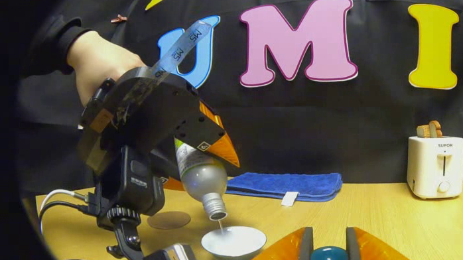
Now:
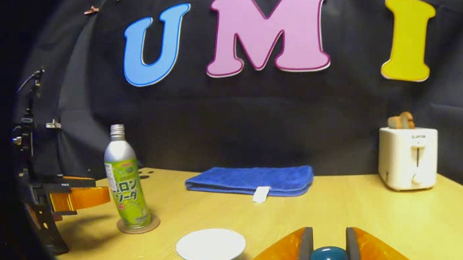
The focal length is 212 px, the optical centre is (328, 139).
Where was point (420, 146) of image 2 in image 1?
[447, 155]
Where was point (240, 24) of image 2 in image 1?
[269, 35]
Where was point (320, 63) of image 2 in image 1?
[349, 73]
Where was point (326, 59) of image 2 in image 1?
[354, 69]
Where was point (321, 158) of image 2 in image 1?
[352, 166]
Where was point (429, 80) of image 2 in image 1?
[457, 88]
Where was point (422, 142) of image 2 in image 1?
[448, 151]
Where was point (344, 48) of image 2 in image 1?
[371, 58]
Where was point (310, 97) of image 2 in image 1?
[340, 106]
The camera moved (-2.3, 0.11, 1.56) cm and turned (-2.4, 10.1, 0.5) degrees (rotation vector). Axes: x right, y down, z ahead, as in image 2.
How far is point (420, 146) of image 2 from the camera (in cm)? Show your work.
Match in image 1: (447, 155)
Lens distortion: too large to triangulate
Depth: about 46.7 cm
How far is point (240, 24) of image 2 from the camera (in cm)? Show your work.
Match in image 1: (269, 35)
Lens distortion: too large to triangulate
Depth: about 52.8 cm
